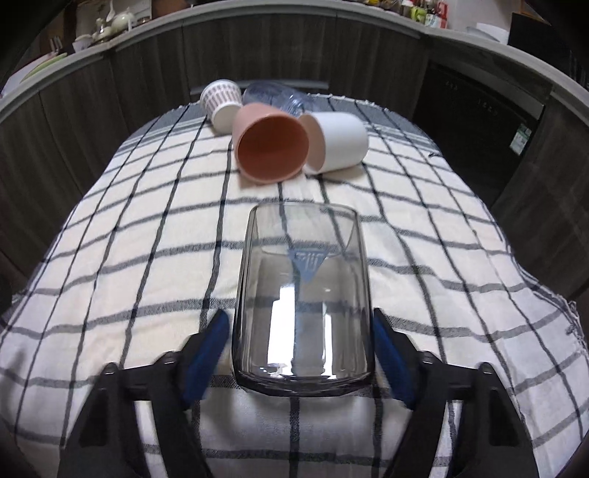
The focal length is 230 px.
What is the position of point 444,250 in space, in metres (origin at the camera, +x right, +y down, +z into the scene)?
(0.142, -0.002, 0.187)

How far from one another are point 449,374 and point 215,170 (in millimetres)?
273

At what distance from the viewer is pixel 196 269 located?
0.526 feet

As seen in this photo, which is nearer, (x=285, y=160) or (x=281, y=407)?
(x=281, y=407)

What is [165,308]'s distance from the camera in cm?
13.9

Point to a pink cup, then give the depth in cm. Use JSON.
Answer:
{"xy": [270, 143], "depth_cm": 21.1}

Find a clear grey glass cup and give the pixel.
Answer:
(302, 294)

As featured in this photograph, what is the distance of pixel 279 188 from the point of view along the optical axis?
221mm

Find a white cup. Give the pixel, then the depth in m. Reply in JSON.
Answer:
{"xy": [337, 141], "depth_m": 0.199}

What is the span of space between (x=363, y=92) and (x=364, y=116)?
0.607 metres

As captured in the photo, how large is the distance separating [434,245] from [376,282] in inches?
3.33

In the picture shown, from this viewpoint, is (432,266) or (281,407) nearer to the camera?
(281,407)

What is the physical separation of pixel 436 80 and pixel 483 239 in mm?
829

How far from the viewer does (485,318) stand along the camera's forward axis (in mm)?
139

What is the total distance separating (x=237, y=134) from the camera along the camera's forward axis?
184 millimetres

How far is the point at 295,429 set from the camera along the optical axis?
0.103 meters

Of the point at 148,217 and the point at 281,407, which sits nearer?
the point at 281,407

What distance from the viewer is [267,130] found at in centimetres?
19.6

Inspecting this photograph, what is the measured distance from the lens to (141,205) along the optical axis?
0.201m

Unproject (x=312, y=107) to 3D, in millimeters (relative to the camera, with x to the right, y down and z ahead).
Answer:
(20, -198, 263)

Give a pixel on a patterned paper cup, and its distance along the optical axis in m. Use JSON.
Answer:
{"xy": [220, 103], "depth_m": 0.265}

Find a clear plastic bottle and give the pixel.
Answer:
[274, 96]
